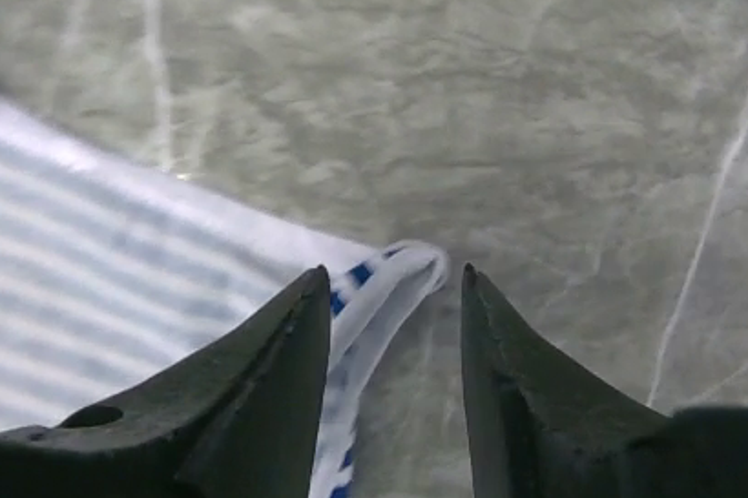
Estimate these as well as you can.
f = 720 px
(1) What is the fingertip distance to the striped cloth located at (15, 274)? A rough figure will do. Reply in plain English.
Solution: My estimate: 11 cm.
